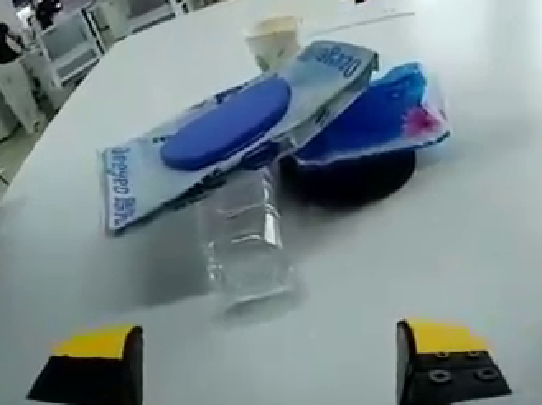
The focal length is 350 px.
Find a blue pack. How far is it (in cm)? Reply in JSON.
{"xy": [399, 121], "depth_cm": 27.6}
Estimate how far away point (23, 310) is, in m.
0.250
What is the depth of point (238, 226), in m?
0.203
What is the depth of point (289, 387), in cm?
16.4
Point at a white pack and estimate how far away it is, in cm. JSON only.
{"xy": [234, 125], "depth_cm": 23.7}
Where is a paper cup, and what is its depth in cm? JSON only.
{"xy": [275, 43], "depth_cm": 36.2}
